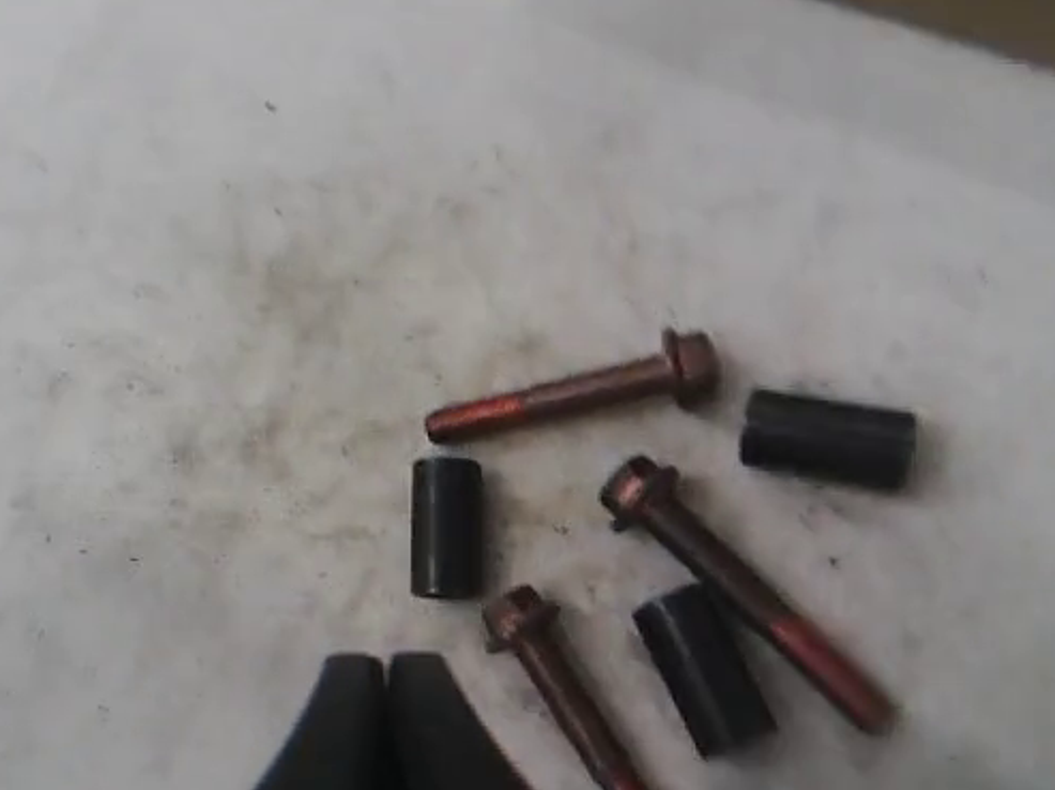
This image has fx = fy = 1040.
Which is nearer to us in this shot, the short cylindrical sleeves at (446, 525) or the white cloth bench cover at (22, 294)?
That's the short cylindrical sleeves.

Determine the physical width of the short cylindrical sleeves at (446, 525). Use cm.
Looks like 1.8 cm.

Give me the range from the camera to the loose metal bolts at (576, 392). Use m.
Roughly 0.255 m from the viewpoint.

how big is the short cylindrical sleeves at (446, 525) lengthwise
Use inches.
1.4 in, roughly.

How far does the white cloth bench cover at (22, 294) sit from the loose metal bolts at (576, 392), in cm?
roughly 19.4 cm

